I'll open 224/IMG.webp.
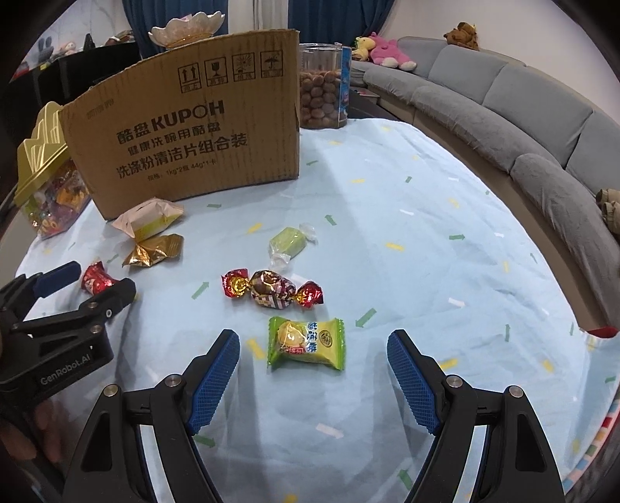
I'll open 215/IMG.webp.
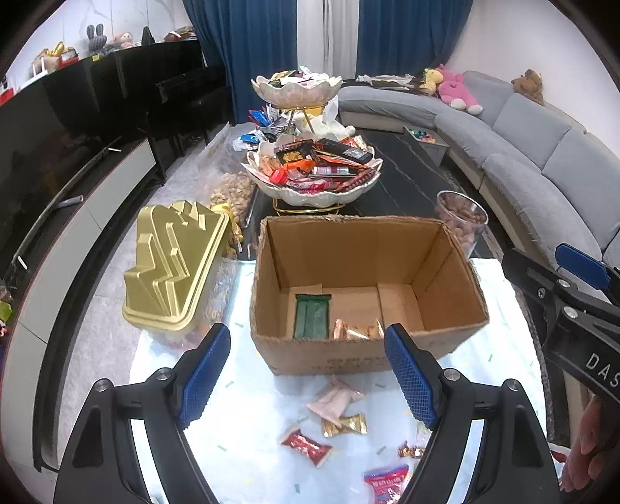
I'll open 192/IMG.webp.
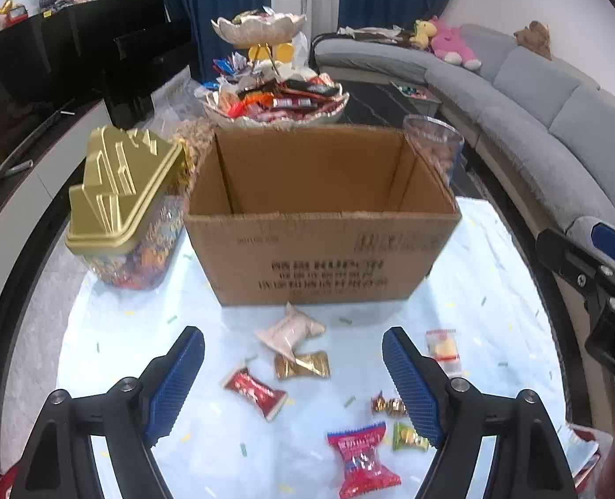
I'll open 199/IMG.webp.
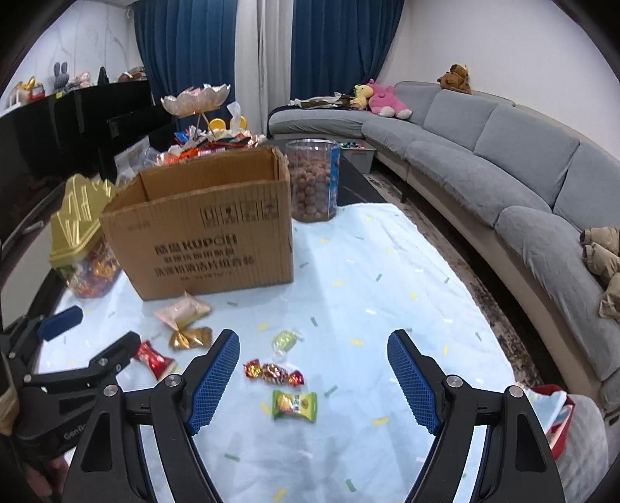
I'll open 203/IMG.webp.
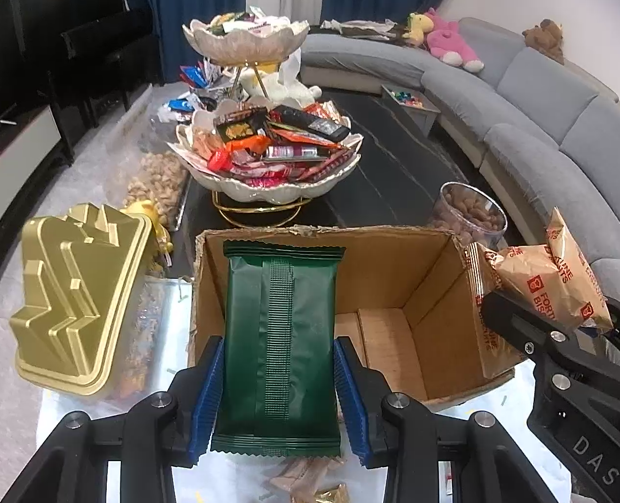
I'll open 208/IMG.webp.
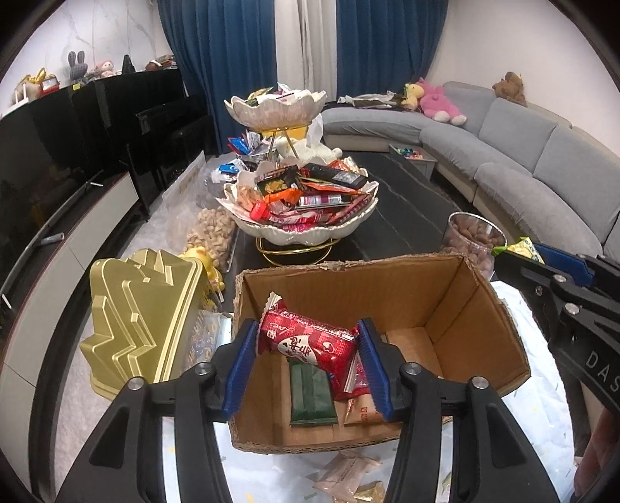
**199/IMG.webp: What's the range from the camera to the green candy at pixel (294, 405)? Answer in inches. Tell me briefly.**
Looks like 7.6 inches.

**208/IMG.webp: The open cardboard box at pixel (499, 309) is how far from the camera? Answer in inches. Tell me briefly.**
That's 6.4 inches.

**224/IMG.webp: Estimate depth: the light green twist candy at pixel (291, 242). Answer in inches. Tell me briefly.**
Approximately 6.6 inches.

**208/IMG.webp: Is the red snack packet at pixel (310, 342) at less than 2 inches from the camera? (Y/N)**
N

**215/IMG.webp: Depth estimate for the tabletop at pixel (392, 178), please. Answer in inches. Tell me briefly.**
That's 24.2 inches.

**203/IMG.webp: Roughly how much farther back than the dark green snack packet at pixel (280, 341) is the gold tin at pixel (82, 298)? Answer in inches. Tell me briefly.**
My estimate is 3.2 inches.

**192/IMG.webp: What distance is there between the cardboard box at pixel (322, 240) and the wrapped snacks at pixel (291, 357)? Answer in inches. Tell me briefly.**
Around 4.7 inches, point to point.

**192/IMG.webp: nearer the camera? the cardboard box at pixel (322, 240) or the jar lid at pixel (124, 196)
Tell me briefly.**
the cardboard box

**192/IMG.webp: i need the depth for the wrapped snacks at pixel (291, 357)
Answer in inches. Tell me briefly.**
About 9.8 inches.

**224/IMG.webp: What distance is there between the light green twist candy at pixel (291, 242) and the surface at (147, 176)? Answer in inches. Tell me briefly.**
~6.3 inches

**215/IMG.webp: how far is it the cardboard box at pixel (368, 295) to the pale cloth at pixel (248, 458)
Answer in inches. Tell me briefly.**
Around 11.9 inches.

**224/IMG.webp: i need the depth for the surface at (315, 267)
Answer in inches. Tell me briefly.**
Estimated at 6.4 inches.

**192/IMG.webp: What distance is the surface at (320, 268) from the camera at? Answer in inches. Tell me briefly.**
Estimated at 9.7 inches.

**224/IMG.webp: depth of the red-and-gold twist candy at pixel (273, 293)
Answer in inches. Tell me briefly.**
It's about 5.3 inches away.

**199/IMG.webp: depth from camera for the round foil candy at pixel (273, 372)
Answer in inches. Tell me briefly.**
The round foil candy at pixel (273, 372) sits about 8.5 inches away.

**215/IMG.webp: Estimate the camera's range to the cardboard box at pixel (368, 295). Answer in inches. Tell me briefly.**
14.5 inches from the camera.

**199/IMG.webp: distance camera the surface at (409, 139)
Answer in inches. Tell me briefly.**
The surface at (409, 139) sits about 45.6 inches away.

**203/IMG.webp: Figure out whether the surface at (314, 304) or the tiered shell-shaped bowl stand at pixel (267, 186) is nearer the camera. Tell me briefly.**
Looks like the surface at (314, 304).

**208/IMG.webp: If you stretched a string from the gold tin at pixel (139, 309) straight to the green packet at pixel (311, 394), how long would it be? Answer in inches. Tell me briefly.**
They're about 8.1 inches apart.

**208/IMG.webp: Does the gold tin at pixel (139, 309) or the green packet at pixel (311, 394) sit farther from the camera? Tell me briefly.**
It would be the green packet.

